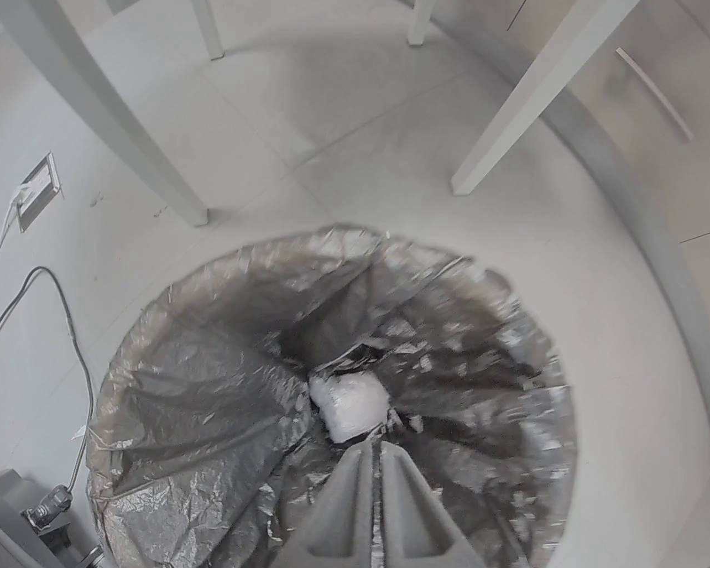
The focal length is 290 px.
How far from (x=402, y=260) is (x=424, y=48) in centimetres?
58.4

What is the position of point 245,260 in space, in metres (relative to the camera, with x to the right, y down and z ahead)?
(-0.041, -0.009, 0.105)

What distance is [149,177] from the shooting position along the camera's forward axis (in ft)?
0.761

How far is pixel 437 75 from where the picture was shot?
446 millimetres

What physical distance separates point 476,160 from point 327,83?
0.281 metres

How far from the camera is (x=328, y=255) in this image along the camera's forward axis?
107 mm

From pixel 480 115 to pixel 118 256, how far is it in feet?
2.025

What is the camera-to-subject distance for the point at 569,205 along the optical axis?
1.380 feet

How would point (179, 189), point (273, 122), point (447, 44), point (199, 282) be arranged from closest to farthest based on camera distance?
point (199, 282)
point (179, 189)
point (273, 122)
point (447, 44)

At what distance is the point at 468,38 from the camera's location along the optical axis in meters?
0.452

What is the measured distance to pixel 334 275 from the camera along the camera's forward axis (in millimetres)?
115

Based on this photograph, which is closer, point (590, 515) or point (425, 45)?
point (590, 515)

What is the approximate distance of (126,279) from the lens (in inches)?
13.16

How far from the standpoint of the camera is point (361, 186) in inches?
15.26

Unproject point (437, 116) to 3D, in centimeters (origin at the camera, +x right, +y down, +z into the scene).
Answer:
(13.3, -27.7, 42.5)

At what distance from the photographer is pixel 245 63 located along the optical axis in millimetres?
417

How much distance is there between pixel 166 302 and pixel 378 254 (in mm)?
84

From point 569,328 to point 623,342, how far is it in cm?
14.8

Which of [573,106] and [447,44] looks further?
[447,44]

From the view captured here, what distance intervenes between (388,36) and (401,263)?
59.3cm

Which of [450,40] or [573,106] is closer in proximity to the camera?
[573,106]

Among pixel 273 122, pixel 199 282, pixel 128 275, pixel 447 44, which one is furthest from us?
pixel 447 44

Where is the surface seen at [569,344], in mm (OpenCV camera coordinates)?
(335, 92, 373)
